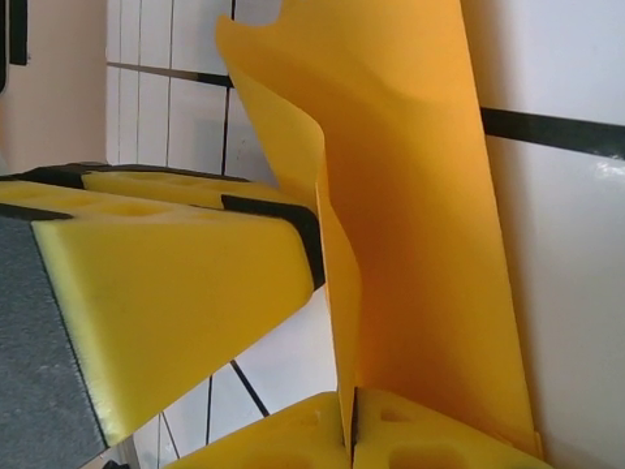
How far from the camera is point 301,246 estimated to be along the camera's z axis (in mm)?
90

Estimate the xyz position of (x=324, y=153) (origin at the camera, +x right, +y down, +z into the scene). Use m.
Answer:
(0.003, -0.018, 0.114)

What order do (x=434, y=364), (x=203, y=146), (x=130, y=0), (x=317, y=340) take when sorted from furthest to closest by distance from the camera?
(x=130, y=0) → (x=203, y=146) → (x=317, y=340) → (x=434, y=364)

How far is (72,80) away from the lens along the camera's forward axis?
555 millimetres

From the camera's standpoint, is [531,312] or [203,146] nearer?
[531,312]

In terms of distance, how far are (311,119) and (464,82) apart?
49 mm

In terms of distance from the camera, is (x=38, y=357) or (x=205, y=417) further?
(x=205, y=417)

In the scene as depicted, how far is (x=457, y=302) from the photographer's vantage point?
84mm

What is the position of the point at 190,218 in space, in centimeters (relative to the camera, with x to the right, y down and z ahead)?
(-2.0, -0.3, 8.5)

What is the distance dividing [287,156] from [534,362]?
3.31 inches

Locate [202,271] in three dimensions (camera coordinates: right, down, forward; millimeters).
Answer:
(-17, 6, 82)

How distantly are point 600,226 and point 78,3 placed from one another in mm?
601

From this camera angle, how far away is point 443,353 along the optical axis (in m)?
0.09

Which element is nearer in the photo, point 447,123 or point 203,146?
point 447,123

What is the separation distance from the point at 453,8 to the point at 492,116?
0.73 inches

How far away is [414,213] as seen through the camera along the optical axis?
0.297 ft

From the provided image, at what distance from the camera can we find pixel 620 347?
6.1cm

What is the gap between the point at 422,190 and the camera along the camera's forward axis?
0.09 metres

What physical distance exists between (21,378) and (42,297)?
0.59 inches

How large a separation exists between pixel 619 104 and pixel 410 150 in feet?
0.12

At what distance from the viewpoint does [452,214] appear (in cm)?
8.3

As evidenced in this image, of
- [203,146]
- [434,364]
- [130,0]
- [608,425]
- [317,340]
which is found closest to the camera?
[608,425]

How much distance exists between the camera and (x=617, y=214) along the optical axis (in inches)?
2.37
